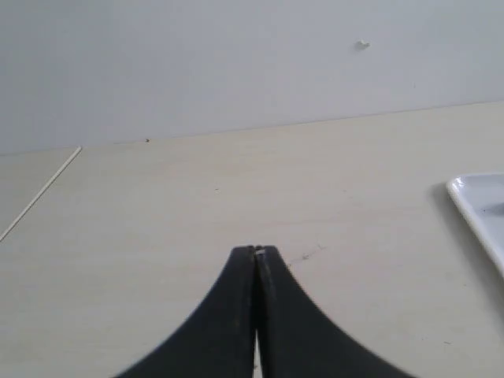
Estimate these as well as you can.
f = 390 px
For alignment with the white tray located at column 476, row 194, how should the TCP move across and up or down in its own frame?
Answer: Right by 0.251m; down by 0.106m
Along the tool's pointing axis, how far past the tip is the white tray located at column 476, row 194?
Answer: 0.300m
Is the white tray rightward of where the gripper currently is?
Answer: Yes
